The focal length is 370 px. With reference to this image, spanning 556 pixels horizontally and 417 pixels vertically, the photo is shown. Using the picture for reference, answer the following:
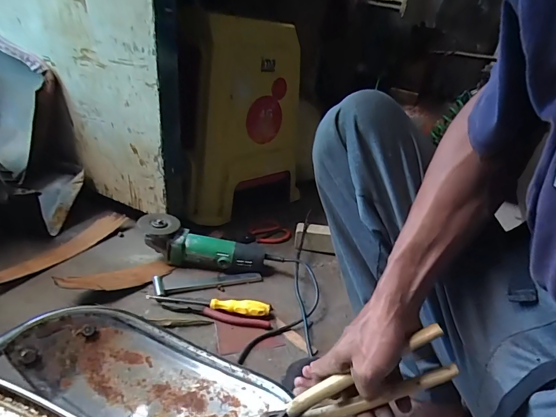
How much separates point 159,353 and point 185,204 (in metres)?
0.390

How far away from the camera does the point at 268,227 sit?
951 mm

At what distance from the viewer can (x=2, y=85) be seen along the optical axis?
0.886m

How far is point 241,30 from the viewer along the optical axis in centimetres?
76.7

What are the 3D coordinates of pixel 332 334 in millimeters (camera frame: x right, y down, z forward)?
(102, 237, 673)

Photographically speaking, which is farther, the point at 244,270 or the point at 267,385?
the point at 244,270

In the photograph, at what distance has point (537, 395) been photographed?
291 millimetres

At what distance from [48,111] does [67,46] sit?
0.155m

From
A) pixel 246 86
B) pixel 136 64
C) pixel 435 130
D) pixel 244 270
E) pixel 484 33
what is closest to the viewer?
pixel 136 64

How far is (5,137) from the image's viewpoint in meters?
0.888

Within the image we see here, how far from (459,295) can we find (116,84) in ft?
2.297

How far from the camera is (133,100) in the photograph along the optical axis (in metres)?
0.727

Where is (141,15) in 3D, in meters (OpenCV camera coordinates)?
(-0.228, -0.324, 0.637)

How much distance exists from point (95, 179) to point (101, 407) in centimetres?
56.0

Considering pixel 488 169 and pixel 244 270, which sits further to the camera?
pixel 244 270

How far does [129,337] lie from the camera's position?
21.88 inches

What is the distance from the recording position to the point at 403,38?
1.427 m

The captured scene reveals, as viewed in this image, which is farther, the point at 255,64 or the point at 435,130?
the point at 435,130

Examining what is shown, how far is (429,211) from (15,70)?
0.919m

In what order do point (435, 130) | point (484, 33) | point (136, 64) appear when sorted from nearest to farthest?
point (136, 64), point (435, 130), point (484, 33)

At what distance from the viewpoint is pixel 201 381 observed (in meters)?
0.532

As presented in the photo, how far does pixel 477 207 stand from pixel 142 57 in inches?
23.76

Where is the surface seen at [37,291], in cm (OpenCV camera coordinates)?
(-42.7, 14.8, 66.8)
